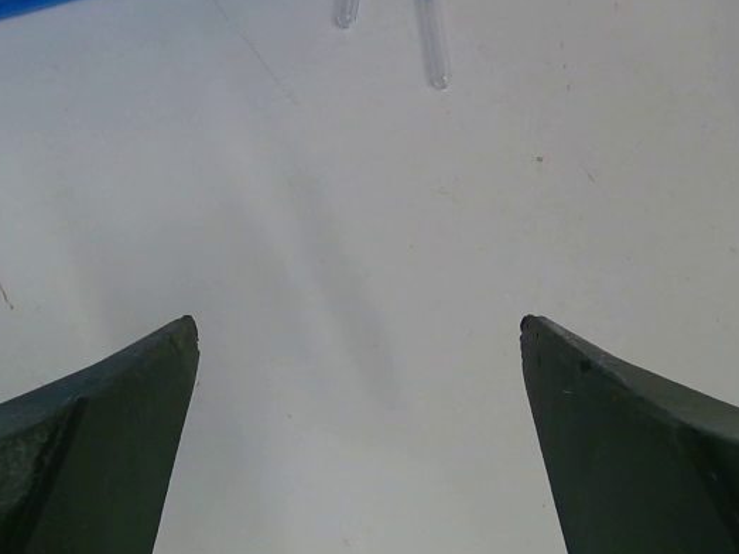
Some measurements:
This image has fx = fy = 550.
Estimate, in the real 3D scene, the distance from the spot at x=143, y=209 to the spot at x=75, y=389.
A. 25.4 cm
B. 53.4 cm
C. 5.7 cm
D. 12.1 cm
A.
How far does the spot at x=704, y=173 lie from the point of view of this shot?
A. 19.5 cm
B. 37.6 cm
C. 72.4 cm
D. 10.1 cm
B.
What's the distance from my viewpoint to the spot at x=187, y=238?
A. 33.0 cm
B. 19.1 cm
A.
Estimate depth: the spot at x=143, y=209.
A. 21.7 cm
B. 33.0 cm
B.
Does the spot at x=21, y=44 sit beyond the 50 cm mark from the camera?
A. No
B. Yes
A.
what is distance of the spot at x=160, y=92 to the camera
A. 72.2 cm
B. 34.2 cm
B.
